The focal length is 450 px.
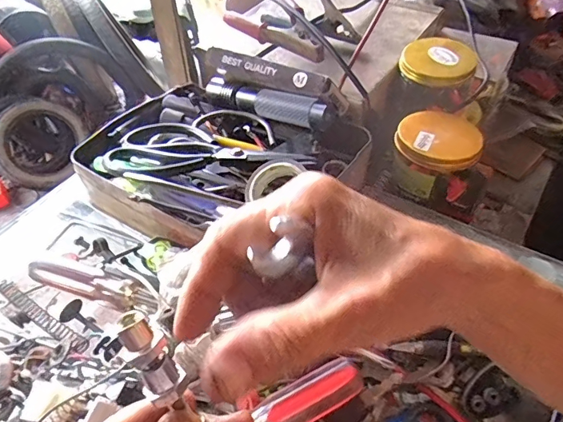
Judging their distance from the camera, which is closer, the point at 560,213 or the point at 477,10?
the point at 477,10

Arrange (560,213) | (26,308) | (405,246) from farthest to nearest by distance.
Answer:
(560,213), (26,308), (405,246)

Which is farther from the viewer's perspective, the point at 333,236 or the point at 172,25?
the point at 172,25

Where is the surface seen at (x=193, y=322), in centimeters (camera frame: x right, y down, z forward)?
(-3.6, 4.5, 18.3)

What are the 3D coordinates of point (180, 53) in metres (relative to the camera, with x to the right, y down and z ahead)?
(-0.120, -0.187, 0.532)

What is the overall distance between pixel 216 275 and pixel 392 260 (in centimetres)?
7.0

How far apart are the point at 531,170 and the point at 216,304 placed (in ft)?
2.093

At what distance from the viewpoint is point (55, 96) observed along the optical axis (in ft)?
7.146

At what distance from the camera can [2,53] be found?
6.337ft

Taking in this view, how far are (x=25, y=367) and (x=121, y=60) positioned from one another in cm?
196.7

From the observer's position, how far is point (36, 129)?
201.6 cm

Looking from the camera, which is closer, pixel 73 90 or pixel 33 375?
pixel 33 375

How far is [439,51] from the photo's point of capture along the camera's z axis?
511 millimetres

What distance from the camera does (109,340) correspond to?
13.41 inches

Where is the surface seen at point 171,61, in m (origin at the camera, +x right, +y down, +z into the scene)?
(-0.135, -0.182, 0.550)

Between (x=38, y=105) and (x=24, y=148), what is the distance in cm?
26.2

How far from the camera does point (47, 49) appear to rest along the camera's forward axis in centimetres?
205.8

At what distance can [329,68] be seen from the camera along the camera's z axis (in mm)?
499

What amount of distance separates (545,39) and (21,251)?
89.2cm

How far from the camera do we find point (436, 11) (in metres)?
0.611

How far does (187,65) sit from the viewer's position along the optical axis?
54.0 centimetres

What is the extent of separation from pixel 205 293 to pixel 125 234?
0.284 m

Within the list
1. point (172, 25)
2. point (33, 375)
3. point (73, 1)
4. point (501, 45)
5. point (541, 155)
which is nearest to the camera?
point (33, 375)
